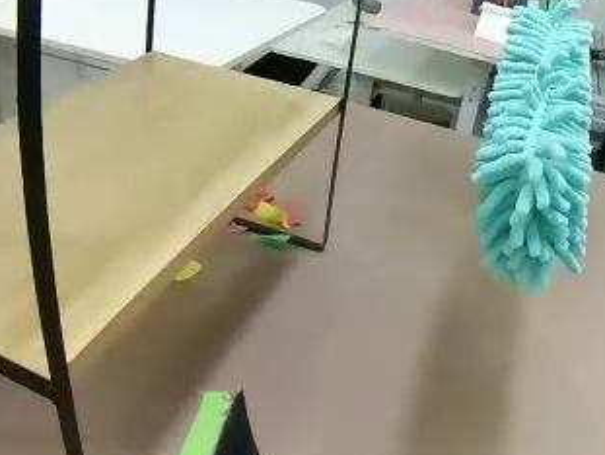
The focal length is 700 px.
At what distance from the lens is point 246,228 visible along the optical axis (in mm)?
708

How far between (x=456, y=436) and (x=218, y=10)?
3.729 ft

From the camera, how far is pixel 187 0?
1453mm

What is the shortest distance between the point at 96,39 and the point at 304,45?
909 mm

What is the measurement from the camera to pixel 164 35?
1220mm

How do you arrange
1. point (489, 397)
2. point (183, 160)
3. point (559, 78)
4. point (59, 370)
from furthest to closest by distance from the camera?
point (489, 397) > point (183, 160) > point (559, 78) > point (59, 370)

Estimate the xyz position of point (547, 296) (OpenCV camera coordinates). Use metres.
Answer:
(0.242, 0.070, 0.665)

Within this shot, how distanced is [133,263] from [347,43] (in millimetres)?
1750

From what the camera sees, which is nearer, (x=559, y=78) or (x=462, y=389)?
(x=559, y=78)

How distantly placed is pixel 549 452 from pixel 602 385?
0.337 ft

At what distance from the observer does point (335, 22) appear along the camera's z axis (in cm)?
221.8

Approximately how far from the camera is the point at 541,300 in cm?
65.5

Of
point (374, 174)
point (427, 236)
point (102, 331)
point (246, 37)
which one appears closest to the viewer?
point (102, 331)

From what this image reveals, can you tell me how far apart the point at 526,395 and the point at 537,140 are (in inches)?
10.58

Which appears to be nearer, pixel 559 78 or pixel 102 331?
pixel 102 331

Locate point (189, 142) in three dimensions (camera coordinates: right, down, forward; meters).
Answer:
(-0.082, -0.061, 0.502)

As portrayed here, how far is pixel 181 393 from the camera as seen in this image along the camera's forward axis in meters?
0.512

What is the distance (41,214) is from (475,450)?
1.200ft

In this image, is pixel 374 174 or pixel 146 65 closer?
pixel 146 65

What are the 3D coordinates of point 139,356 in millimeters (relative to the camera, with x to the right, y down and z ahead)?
(-131, 102, 542)

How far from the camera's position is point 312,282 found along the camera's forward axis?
647 millimetres

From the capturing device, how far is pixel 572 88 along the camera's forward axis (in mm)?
396

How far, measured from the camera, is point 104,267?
1.193 feet
